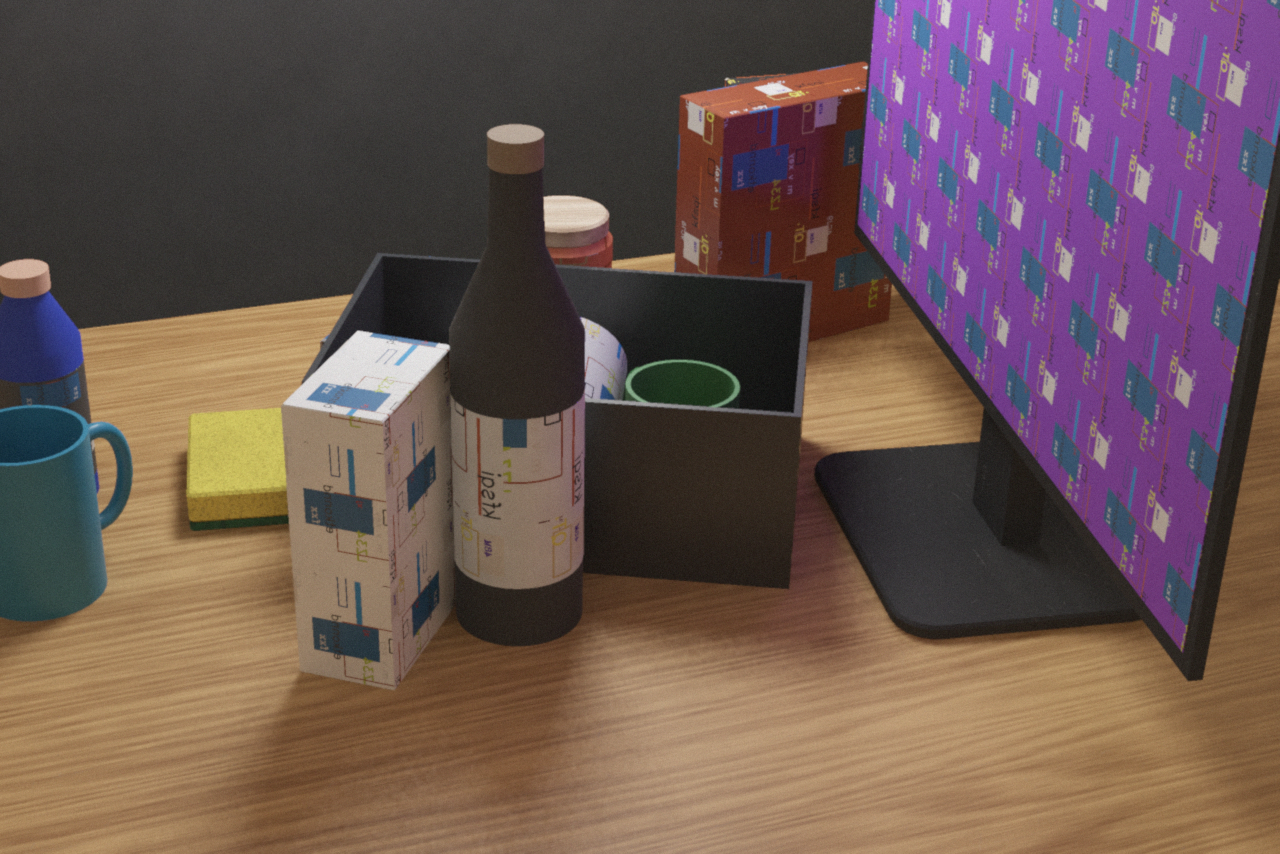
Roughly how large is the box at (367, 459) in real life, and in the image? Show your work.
Real span ≈ 19.9 cm
Opposite edges: (364, 332), (373, 685)
Span in pixels = √((373 − 364)² + (685 − 332)²) = 353 px
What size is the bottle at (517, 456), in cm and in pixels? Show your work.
Real span ≈ 30.6 cm
Opposite edges: (517, 124), (517, 646)
Span in pixels = 646 − 124 = 522 px
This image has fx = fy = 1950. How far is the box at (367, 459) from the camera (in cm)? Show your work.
Distance from the camera = focal length × real span / span in pixels = 1950 × 19.9 / 353 = 109.9 cm
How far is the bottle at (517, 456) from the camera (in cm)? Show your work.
Distance from the camera = focal length × real span / span in pixels = 1950 × 30.6 / 522 = 114.3 cm
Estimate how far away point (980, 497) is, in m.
1.264
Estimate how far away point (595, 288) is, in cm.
133.6
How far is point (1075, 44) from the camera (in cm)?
104.2
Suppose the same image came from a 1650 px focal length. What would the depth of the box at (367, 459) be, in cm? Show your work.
Distance from the camera = focal length × real span / span in pixels = 1650 × 19.9 / 353 = 93.0 cm
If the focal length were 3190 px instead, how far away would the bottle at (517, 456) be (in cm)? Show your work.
Distance from the camera = focal length × real span / span in pixels = 3190 × 30.6 / 522 = 187.0 cm
